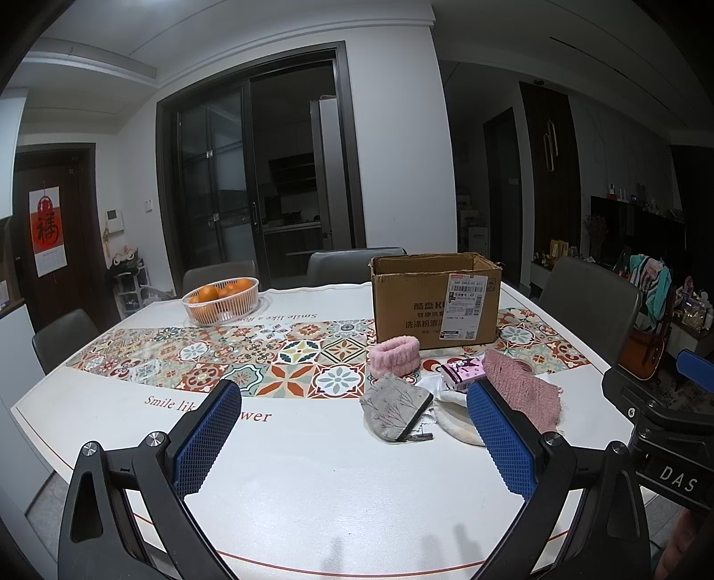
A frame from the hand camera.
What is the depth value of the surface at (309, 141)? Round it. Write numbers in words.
Three hundred twenty-five centimetres
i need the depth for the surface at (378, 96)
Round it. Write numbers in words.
One hundred thirty-three centimetres
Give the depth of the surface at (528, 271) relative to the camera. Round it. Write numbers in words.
Two hundred forty-six centimetres
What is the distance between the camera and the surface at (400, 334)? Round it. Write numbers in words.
Forty-eight centimetres
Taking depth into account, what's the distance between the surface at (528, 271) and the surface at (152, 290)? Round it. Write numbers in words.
Three hundred fifty-five centimetres
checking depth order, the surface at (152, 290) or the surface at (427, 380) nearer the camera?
The surface at (427, 380)
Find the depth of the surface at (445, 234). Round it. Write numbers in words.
One hundred sixty-two centimetres
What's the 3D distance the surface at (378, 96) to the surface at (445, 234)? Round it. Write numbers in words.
Ninety-eight centimetres
